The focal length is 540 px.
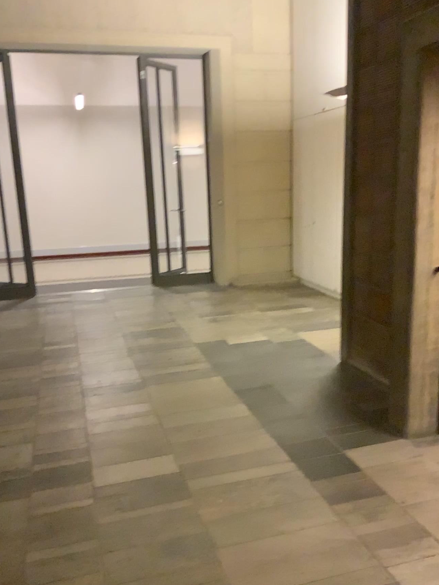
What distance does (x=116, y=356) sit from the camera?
4663mm

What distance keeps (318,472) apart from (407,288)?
3.60 feet

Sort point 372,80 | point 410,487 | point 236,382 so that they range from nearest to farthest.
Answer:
point 410,487 → point 372,80 → point 236,382

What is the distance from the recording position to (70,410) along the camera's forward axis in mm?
3639

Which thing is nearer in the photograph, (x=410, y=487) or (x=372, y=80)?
(x=410, y=487)

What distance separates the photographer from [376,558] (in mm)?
2136

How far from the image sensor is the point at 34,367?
4458mm

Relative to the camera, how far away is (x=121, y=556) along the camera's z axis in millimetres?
2205

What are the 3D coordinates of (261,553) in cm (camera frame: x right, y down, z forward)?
(17, 106, 219)

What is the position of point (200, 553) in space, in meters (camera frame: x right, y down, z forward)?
(-0.08, 1.07, 2.20)

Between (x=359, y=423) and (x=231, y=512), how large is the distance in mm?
1209

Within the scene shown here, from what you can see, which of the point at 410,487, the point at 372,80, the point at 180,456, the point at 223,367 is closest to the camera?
the point at 410,487

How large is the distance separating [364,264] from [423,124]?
1.38m

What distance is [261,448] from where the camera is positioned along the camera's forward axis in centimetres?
306

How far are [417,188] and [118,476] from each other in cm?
218

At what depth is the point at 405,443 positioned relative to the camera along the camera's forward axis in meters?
3.06

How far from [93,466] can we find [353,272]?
2.35m

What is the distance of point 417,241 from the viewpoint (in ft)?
9.57

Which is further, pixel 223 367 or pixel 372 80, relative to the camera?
pixel 223 367

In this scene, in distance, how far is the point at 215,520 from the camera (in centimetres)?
242

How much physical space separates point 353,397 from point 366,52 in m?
2.36

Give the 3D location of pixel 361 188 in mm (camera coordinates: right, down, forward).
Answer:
(1023, -750, 3909)
